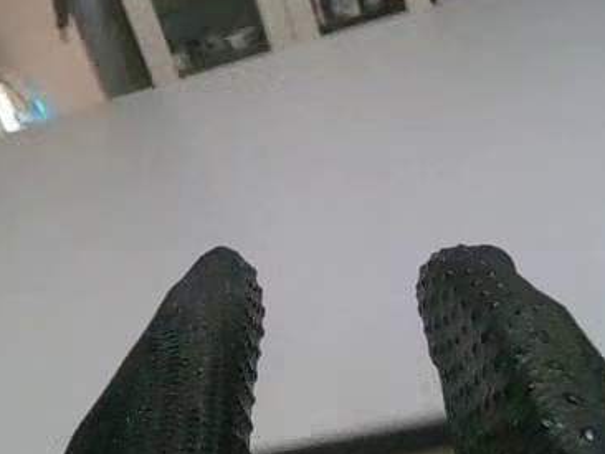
(1) Which lies at the greater depth: the point at <311, 58> or the point at <176, 332>?
Solution: I'd go with the point at <311, 58>.
(2) Which lies at the greater depth: the point at <549, 421> or the point at <455, 321>?
Solution: I'd go with the point at <455, 321>.
(3) In this picture, how far from the camera is the point at <544, 449>?
Solution: The depth is 6.1 cm.
(4) depth of the point at <219, 395>
Solution: Around 6.8 cm.
